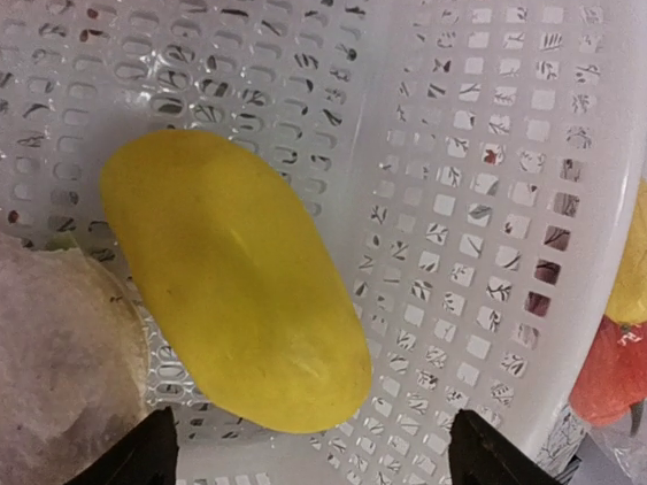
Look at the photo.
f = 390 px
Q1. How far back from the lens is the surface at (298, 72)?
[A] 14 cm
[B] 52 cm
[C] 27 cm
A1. A

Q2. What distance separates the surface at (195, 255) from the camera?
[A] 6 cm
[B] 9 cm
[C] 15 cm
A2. B

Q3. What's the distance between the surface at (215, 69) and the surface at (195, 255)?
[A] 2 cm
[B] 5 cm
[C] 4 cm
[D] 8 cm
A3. D

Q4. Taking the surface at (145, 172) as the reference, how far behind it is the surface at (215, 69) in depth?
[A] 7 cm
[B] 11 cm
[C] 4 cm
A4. C

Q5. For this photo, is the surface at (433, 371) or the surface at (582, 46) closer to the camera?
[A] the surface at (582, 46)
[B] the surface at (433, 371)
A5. A

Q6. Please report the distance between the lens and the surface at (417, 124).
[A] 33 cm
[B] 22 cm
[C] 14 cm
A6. C

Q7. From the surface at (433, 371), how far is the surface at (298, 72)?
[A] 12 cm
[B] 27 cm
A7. A

